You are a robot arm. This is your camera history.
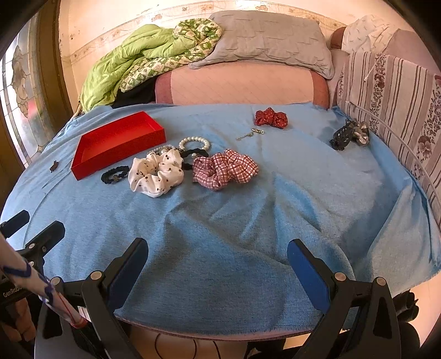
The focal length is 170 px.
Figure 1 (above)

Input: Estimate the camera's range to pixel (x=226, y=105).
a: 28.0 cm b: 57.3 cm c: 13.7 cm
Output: b
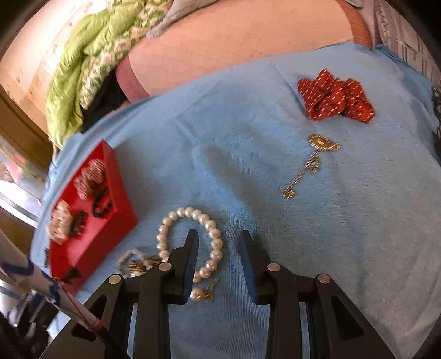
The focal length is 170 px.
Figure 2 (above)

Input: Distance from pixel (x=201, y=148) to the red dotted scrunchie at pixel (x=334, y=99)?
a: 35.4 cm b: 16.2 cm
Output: b
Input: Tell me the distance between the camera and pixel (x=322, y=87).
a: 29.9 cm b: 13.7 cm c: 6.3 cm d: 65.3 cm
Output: b
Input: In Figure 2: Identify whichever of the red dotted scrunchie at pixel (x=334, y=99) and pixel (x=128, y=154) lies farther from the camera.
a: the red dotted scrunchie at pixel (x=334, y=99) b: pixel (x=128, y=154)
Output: b
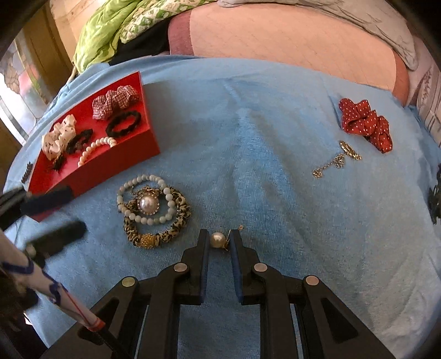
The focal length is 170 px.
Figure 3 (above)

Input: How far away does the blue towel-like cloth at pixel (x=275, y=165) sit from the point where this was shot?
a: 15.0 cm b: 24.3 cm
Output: a
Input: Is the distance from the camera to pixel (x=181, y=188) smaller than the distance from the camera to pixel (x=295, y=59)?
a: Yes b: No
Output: a
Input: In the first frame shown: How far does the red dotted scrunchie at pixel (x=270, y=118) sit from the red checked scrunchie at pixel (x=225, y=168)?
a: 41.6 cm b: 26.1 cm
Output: b
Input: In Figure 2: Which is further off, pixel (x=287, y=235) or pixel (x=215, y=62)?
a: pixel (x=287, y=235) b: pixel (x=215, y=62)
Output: b
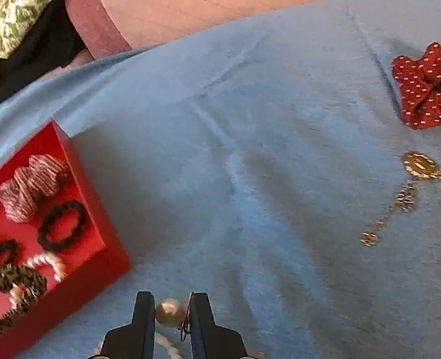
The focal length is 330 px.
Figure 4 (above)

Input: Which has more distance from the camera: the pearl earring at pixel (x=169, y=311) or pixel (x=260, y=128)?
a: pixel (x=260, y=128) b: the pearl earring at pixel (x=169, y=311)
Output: a
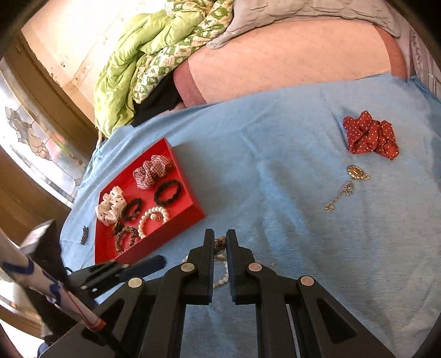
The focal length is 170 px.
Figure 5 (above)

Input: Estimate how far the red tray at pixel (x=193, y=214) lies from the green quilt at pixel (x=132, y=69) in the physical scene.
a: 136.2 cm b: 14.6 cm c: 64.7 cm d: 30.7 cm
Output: c
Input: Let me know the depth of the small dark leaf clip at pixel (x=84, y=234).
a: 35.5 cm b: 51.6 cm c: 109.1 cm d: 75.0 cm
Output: a
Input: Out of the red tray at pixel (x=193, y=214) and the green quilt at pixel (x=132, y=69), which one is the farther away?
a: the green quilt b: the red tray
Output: a
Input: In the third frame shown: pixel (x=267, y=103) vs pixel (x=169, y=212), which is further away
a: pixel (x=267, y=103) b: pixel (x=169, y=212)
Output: a
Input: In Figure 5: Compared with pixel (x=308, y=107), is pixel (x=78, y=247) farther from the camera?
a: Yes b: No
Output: a
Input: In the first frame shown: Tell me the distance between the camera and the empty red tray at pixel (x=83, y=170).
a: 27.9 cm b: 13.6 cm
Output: a
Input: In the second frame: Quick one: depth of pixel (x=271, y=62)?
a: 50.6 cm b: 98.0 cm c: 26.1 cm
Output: c
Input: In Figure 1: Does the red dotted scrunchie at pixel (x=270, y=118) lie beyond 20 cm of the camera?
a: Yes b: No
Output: a
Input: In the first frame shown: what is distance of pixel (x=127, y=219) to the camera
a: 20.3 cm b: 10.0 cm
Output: a
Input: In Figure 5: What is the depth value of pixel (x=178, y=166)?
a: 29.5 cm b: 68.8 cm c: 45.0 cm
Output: a
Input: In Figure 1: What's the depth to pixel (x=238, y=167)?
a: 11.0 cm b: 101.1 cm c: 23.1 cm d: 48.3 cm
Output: c
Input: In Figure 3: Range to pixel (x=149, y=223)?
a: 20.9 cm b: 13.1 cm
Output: b
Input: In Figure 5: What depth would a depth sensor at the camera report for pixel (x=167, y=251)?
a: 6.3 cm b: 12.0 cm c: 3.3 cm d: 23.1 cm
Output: d
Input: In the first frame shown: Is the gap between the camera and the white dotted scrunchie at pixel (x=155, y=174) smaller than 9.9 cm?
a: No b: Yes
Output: a
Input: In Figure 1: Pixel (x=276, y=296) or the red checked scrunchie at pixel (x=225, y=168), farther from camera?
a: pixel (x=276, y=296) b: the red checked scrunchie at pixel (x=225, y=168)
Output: b
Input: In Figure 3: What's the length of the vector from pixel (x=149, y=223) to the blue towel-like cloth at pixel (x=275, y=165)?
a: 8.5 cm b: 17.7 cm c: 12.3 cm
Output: c
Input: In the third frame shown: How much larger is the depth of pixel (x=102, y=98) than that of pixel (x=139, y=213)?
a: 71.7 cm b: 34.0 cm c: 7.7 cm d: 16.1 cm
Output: c
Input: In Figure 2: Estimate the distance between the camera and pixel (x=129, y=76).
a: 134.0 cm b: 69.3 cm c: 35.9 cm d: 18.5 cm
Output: c
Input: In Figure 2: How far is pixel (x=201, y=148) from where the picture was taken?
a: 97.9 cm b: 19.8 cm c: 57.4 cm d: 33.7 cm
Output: b
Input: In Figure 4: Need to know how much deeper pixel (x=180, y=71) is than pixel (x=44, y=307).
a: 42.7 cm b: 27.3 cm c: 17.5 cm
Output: c
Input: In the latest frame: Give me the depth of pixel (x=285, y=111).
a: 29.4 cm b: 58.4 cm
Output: a
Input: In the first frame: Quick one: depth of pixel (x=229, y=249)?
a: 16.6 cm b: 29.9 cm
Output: a
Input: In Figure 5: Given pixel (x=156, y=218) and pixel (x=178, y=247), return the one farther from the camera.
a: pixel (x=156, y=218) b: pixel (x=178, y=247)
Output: a
